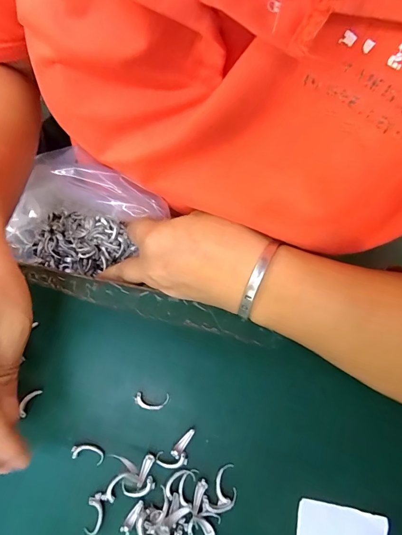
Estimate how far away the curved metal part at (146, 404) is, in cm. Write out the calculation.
Edges: (133, 398), (169, 400)
Actual span ≈ 2.4 cm
Span in pixels = √((169 - 133)² + (400 - 398)²) = 36 px
Focal length ≈ 360 px
Distance = focal length · actual span / span in pixels = 360 · 2.4 / 36 = 24.0 cm
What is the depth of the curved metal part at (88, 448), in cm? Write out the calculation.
Edges: (71, 448), (104, 458)
Actual span ≈ 2.3 cm
Span in pixels = √((104 - 71)² + (458 - 448)²) = 34 px
Distance = focal length · actual span / span in pixels = 360 · 2.3 / 34 = 24.4 cm
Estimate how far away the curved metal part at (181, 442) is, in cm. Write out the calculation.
Edges: (194, 429), (172, 456)
Actual span ≈ 2.3 cm
Span in pixels = √((194 - 172)² + (456 - 429)²) = 35 px
Distance = focal length · actual span / span in pixels = 360 · 2.3 / 35 = 23.7 cm
